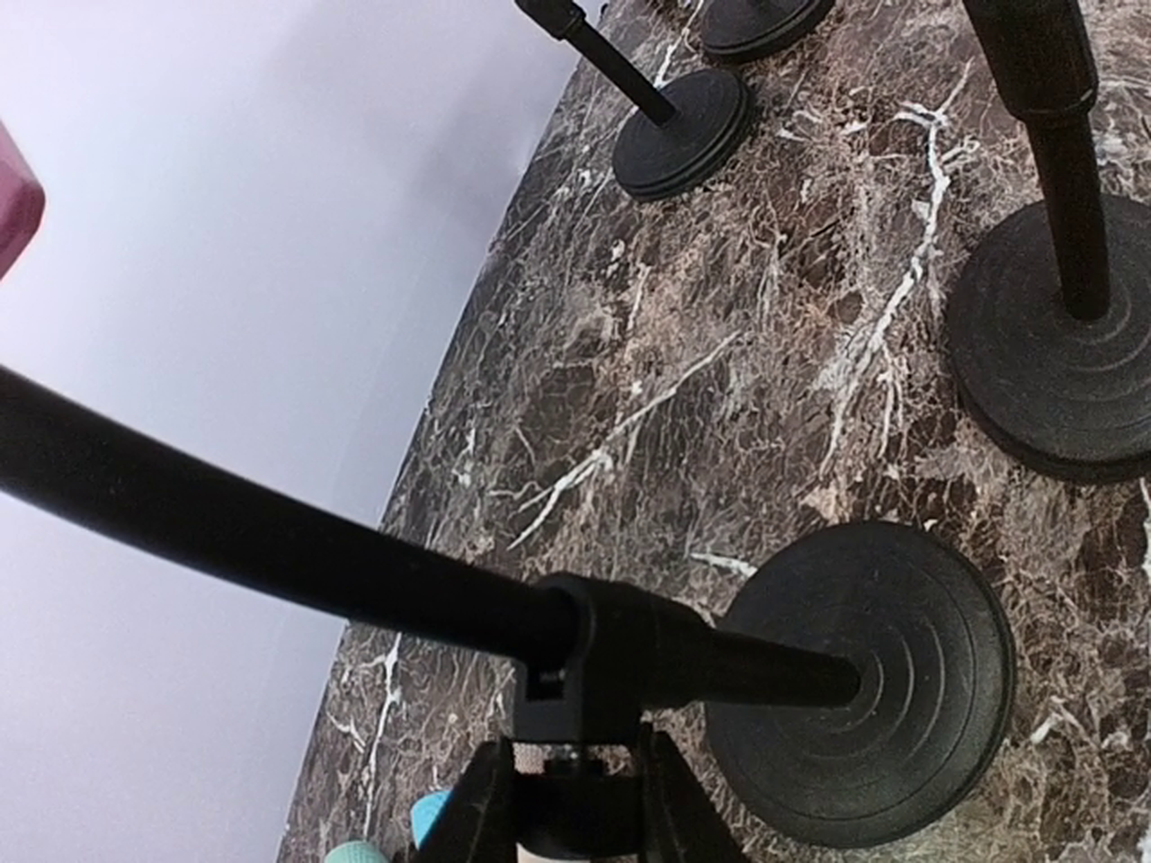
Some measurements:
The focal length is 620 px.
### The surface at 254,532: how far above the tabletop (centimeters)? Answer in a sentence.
Its height is 19.6 centimeters.

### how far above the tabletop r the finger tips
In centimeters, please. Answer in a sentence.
I'd estimate 13.5 centimeters.

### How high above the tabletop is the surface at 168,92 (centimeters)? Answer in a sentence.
Its height is 30.2 centimeters.

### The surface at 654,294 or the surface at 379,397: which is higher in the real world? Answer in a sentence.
It's the surface at 379,397.

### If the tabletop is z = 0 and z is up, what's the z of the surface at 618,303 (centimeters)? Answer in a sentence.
It's 0.0 centimeters up.

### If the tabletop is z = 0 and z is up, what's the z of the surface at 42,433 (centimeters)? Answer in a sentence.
Its height is 22.1 centimeters.

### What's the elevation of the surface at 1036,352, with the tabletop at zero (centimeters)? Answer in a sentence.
It's 1.8 centimeters up.

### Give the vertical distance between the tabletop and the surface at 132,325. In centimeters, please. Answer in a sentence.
It's 23.4 centimeters up.

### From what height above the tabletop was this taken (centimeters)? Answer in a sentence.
The camera is at 21.4 centimeters.

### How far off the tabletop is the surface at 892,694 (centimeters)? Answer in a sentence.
Its height is 1.6 centimeters.

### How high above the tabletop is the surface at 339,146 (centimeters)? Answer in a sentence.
Its height is 15.3 centimeters.

